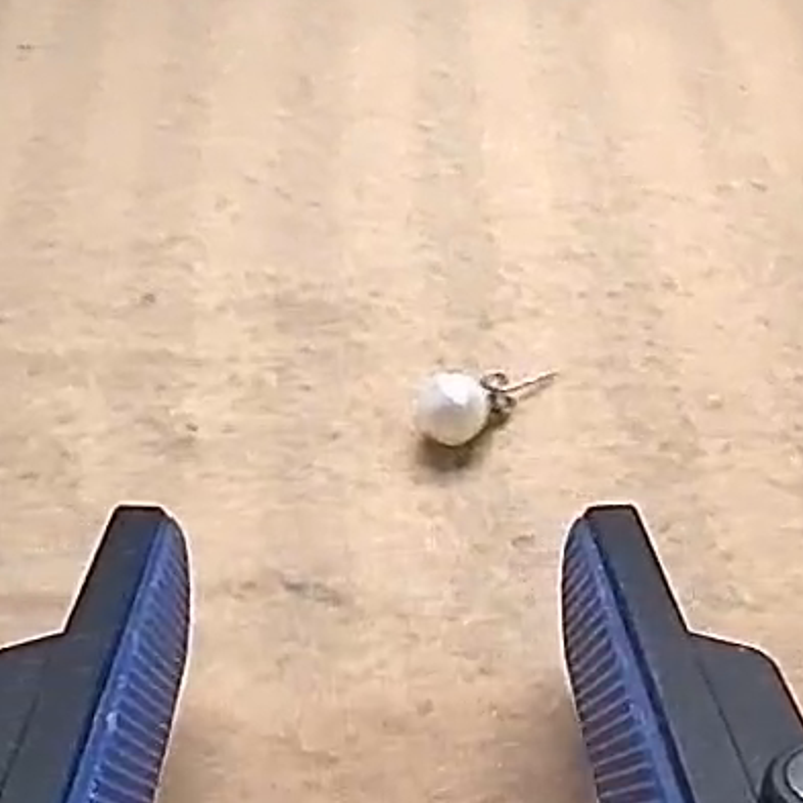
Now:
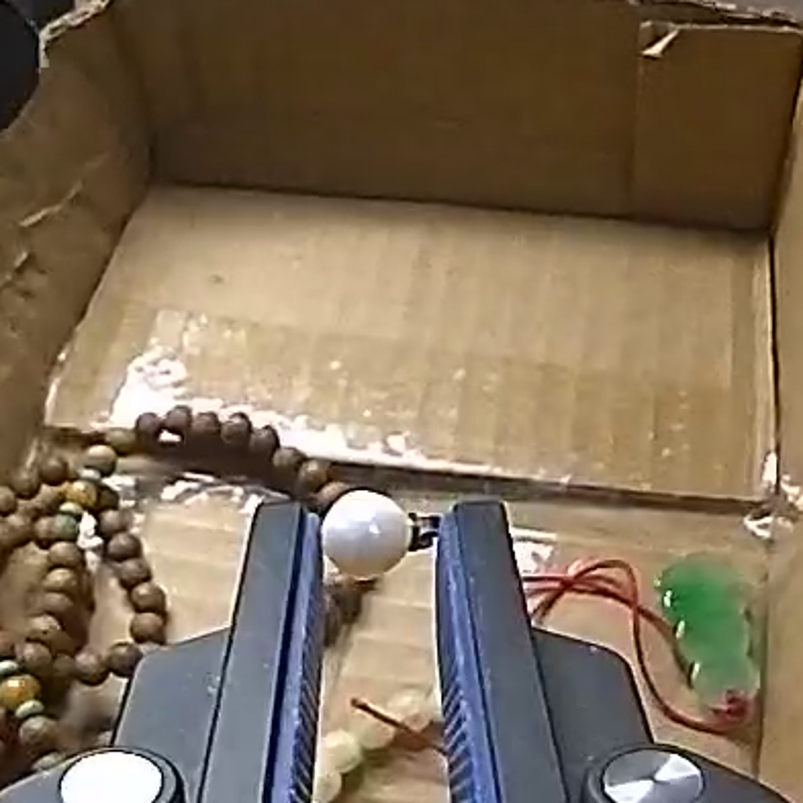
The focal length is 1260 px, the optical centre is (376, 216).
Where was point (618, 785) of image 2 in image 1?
on the gripper
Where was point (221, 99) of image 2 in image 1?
out of view
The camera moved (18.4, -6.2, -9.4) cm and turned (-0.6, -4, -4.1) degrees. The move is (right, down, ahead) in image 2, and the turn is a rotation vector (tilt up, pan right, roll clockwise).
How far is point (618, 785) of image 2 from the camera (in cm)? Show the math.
Same point in image 1: it moves with the camera, so can't triangulate
Estimated depth ~ 7.7 cm
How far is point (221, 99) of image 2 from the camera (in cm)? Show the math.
Same point in image 1: out of view, so can't triangulate
Estimated depth ~ 29.6 cm
